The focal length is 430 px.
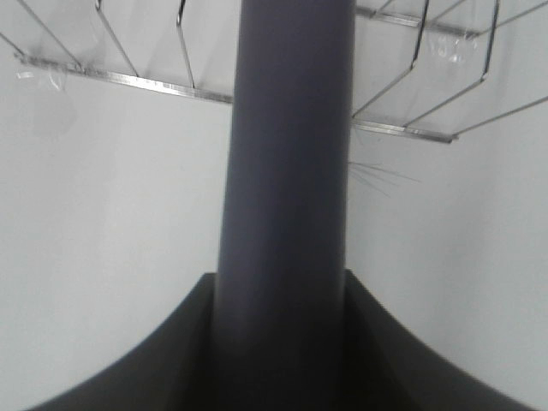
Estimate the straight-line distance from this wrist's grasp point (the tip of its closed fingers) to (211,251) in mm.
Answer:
181

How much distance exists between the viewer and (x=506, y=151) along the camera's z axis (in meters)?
0.320

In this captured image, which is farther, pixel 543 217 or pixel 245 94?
pixel 543 217

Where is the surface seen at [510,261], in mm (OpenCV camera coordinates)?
(174, 52, 318)

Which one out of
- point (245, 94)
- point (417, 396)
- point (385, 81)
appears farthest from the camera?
point (385, 81)

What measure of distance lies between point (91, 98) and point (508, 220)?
308mm

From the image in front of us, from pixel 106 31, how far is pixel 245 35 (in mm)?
231

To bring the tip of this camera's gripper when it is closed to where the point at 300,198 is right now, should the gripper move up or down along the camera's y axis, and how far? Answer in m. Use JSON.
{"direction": "up", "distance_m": 0.030}

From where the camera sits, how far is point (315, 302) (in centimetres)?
9.1

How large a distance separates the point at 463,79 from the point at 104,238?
0.919 feet

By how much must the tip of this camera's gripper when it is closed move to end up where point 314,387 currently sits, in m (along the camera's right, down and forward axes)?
(0.008, 0.010, -0.031)

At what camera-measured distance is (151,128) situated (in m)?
0.294

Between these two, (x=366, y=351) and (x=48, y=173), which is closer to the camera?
(x=366, y=351)

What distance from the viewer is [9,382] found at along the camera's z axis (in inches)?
10.94

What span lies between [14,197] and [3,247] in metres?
0.033

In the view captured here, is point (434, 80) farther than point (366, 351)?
Yes

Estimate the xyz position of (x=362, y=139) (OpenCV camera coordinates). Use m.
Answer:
(0.064, -0.037, 0.312)

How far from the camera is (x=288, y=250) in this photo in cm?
9.0

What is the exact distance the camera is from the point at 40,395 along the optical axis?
28.0 cm

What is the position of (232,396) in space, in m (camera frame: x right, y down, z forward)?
(-0.009, 0.042, 0.089)

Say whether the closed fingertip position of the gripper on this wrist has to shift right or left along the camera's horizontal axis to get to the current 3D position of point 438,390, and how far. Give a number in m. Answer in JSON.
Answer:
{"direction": "right", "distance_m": 0.025}

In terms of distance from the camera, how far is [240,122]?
97 millimetres

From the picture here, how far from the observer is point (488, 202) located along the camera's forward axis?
318mm

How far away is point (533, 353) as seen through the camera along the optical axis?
31.9 cm

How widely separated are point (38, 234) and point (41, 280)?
3.0cm

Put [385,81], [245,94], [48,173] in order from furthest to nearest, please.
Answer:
1. [385,81]
2. [48,173]
3. [245,94]

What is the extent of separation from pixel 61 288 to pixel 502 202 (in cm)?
31.4
